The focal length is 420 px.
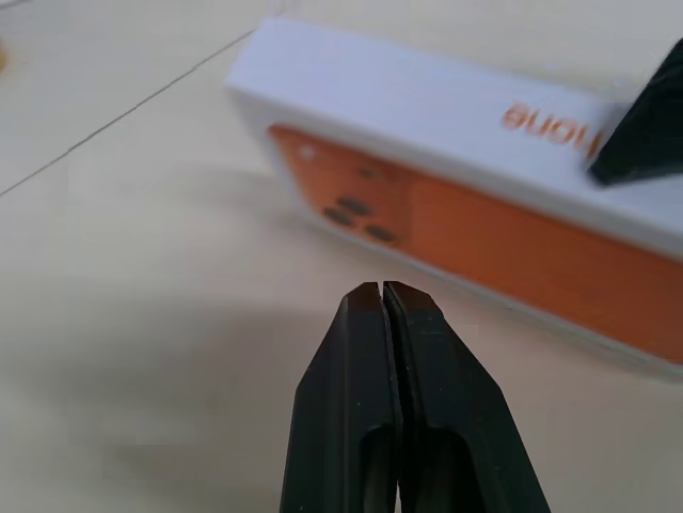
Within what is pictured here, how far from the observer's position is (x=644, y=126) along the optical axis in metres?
0.09

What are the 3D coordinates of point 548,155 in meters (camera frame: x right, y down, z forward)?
(0.049, -0.024, 0.099)

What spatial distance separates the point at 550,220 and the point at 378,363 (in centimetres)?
6.6

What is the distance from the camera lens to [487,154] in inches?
4.00

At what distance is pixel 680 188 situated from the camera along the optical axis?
88mm

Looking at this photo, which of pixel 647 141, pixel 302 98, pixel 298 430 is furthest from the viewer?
pixel 302 98

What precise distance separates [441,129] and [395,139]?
0.038ft

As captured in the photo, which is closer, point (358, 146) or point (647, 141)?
point (647, 141)

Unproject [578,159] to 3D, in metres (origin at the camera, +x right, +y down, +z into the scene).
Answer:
(0.054, -0.023, 0.096)

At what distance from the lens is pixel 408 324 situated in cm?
7.2

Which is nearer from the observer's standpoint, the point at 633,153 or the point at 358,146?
the point at 633,153

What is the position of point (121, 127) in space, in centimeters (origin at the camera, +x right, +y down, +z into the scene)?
(-13.5, -8.0, 25.6)

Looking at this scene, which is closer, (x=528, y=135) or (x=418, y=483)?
(x=418, y=483)

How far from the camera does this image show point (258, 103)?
0.12 metres

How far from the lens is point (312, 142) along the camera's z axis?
0.425 feet

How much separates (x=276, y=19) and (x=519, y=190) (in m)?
0.09

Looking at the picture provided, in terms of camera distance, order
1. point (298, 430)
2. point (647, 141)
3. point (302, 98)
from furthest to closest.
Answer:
point (302, 98)
point (647, 141)
point (298, 430)

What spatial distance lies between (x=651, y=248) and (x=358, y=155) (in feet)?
0.25

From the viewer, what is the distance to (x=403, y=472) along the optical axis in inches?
2.48

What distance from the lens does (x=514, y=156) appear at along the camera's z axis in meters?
0.10

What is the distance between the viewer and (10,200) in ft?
0.71
